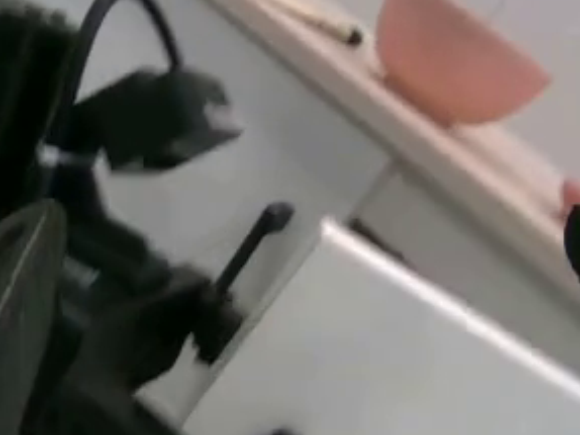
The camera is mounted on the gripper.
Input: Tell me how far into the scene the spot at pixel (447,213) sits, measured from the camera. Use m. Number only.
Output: 0.414
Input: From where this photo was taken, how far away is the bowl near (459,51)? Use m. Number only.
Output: 0.467
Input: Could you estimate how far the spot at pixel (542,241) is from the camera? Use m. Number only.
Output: 0.384
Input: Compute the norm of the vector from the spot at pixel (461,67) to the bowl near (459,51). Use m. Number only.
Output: 0.012
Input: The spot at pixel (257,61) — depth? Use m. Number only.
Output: 0.476
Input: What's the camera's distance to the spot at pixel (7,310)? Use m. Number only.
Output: 0.094
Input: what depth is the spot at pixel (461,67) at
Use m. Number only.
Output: 0.473
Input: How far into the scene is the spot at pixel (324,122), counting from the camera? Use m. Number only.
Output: 0.454
